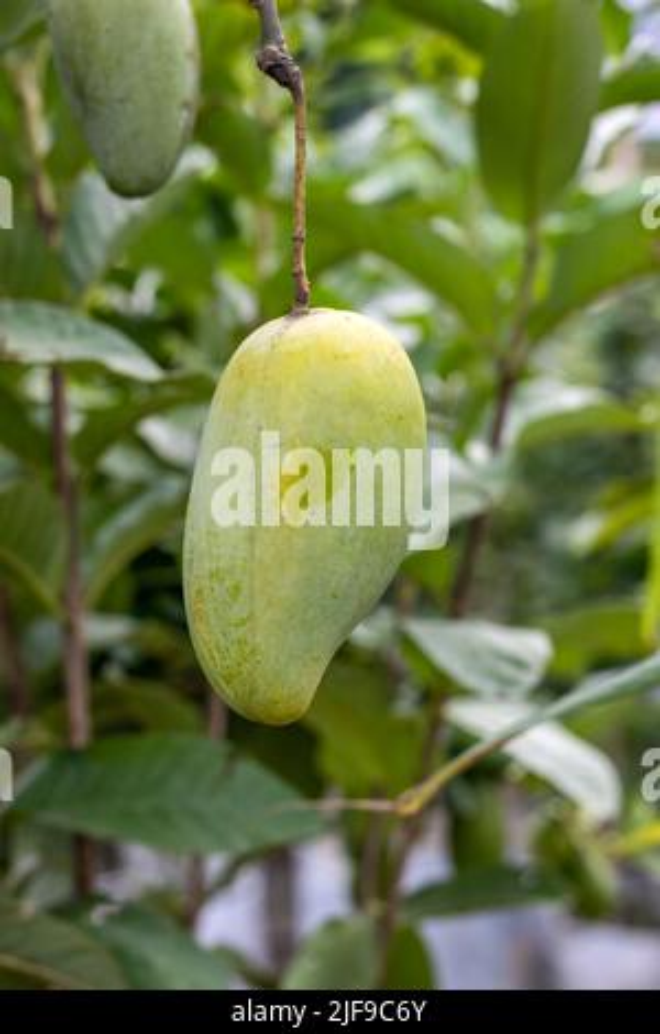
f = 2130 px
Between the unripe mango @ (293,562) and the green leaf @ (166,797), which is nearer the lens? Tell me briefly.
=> The unripe mango.
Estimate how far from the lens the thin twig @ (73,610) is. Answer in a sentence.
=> I'd estimate 0.988 metres.
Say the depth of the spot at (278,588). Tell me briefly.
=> Close to 0.605 metres.
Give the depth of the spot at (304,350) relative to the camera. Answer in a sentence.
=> The spot at (304,350) sits about 0.608 metres away.
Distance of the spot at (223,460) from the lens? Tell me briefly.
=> Maybe 0.605 metres.
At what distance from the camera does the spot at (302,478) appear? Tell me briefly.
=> Estimated at 0.604 metres.
